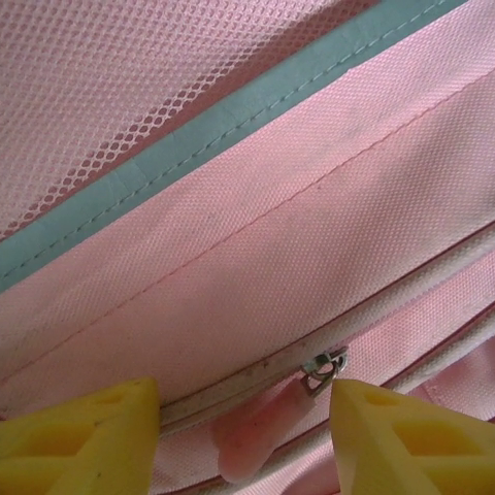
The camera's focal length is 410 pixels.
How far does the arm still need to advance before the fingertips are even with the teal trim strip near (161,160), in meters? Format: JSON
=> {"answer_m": 0.025}
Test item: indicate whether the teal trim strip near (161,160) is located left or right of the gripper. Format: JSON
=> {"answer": "left"}
